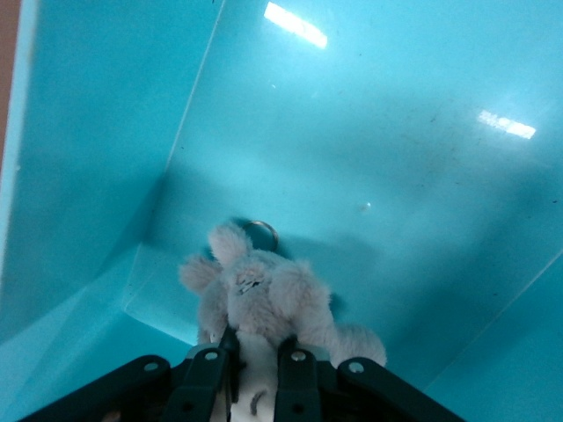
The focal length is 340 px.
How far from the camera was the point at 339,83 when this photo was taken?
6.57 inches

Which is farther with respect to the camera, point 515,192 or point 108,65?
point 515,192

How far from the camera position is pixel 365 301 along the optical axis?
8.49 inches

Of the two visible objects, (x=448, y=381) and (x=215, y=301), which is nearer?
(x=215, y=301)

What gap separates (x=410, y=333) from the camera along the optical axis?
22.2 cm

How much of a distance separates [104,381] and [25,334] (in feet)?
0.205

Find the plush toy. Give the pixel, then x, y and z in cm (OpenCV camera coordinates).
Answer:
[263,299], at (-0.9, 3.5, 14.0)

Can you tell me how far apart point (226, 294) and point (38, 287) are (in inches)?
2.89

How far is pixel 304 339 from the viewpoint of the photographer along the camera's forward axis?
0.443 feet

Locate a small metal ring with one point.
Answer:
(261,229)

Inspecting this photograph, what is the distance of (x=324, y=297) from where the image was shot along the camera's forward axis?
144 mm

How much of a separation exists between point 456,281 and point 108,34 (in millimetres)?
209

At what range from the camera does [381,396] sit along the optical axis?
0.097 m

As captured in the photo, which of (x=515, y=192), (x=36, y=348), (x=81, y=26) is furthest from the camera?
(x=515, y=192)

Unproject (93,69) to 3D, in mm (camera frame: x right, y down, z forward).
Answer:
(-57, -44, 101)

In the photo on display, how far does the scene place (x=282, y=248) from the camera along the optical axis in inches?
8.14

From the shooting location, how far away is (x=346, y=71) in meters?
0.165

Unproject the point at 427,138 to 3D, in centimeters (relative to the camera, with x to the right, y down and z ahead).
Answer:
(7.3, -3.9, 17.3)
